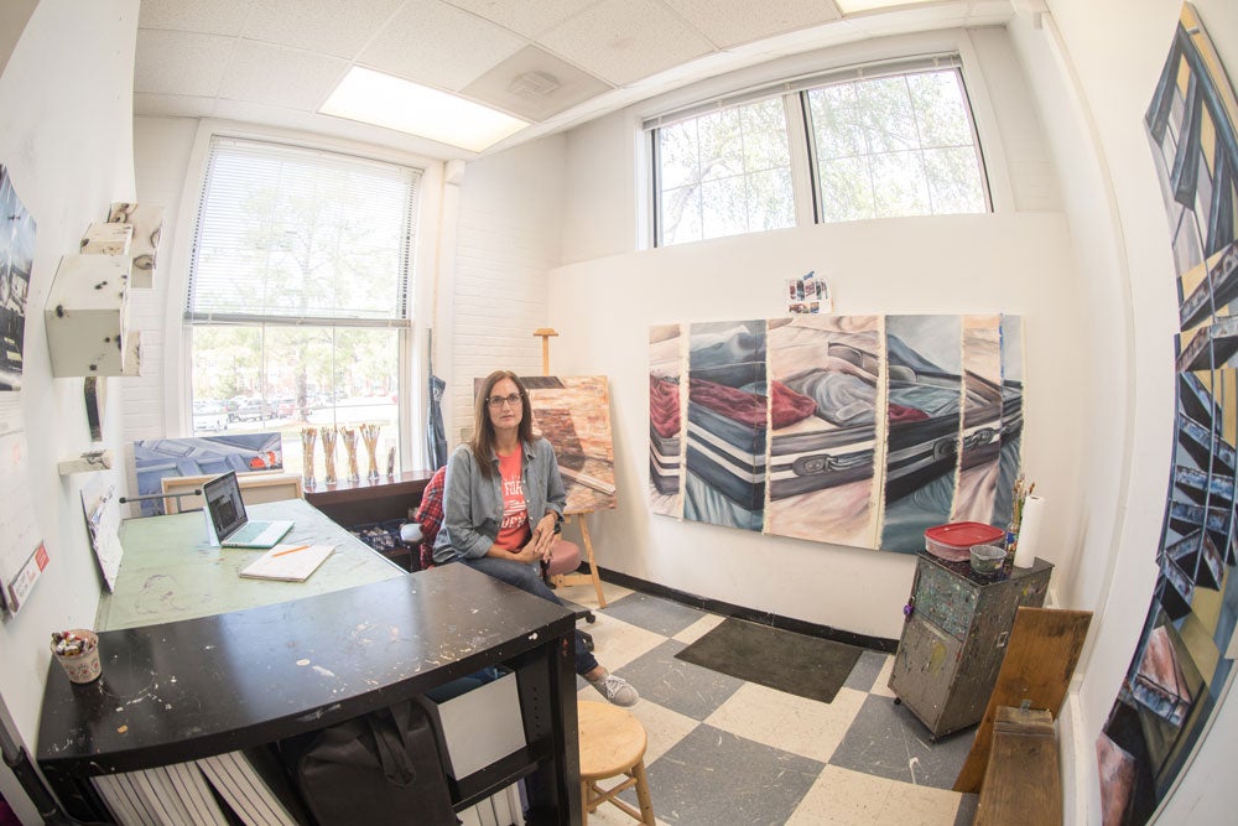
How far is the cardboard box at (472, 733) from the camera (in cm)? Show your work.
Endpoints: (470, 675), (493, 764)
Real span ≈ 20.2 cm
Apparent span = √((493 − 470)² + (764 − 675)²) = 92 px
Focal length ≈ 510 px
Distance = focal length × real span / apparent span = 510 × 20.2 / 92 = 112.0 cm
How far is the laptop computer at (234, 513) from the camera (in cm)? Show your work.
Endpoints: (206, 521), (292, 522)
Real span ≈ 33.3 cm
Apparent span = √((292 − 206)² + (522 − 521)²) = 86 px
Distance = focal length × real span / apparent span = 510 × 33.3 / 86 = 197.5 cm
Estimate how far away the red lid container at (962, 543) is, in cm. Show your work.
Endpoints: (925, 545), (1005, 535)
Real span ≈ 36.7 cm
Apparent span = √((1005 − 925)² + (545 − 535)²) = 81 px
Distance = focal length × real span / apparent span = 510 × 36.7 / 81 = 231.1 cm
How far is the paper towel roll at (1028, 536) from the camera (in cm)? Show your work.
Endpoints: (1034, 495), (1022, 568)
Real span ≈ 30.2 cm
Apparent span = √((1034 − 1022)² + (568 − 495)²) = 74 px
Distance = focal length × real span / apparent span = 510 × 30.2 / 74 = 208.1 cm
